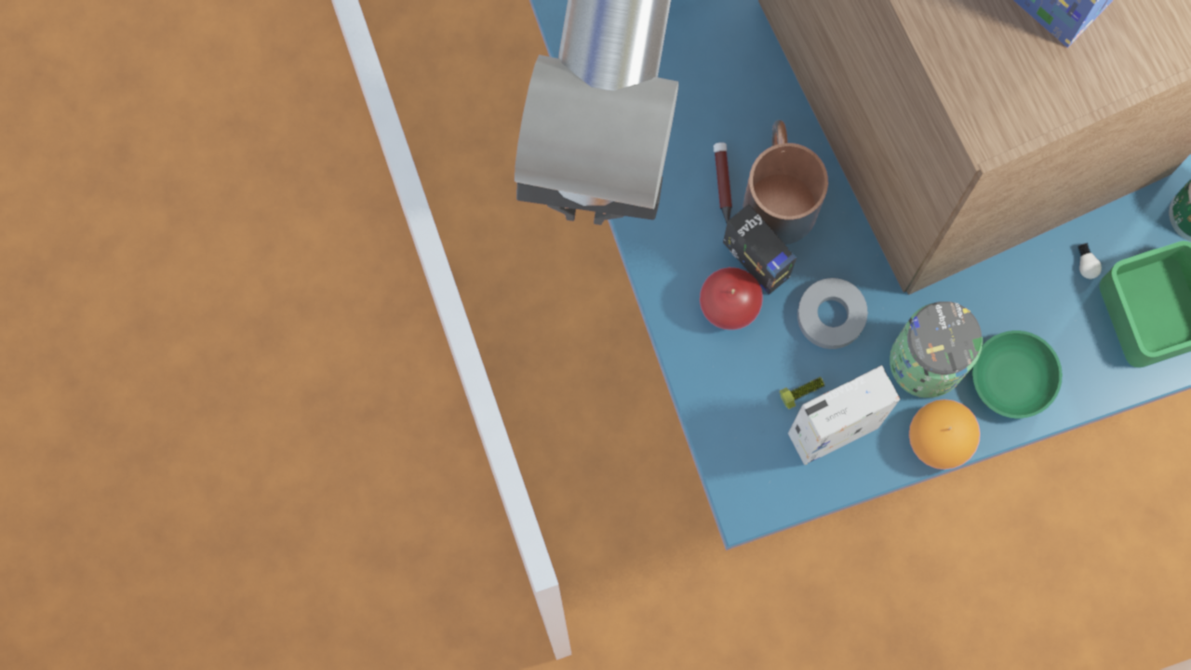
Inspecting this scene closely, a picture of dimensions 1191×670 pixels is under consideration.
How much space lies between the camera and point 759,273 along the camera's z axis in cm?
241.9

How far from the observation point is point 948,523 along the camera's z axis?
3.07m

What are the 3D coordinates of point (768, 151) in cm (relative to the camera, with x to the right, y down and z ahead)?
(16.9, -18.0, 237.0)

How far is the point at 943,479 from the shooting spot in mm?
3084

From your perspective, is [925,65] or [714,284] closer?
[925,65]

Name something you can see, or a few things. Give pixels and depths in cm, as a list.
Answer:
- mug [787, 187]: 247.4 cm
- box [843, 415]: 225.2 cm

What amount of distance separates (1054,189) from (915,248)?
158 millimetres

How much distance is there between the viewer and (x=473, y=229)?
3.15m

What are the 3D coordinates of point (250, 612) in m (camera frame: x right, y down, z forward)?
(-0.436, 0.351, 3.053)

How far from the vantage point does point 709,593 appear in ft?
10.03

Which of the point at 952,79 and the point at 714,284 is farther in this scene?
the point at 714,284

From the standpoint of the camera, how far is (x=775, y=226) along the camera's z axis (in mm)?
2394

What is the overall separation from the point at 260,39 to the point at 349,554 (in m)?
0.69

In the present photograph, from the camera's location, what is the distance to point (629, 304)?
10.261 feet

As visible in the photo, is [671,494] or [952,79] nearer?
[952,79]

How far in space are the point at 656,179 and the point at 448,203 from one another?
1231mm

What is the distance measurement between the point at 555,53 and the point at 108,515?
96.7 cm

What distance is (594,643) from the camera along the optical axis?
9.990ft
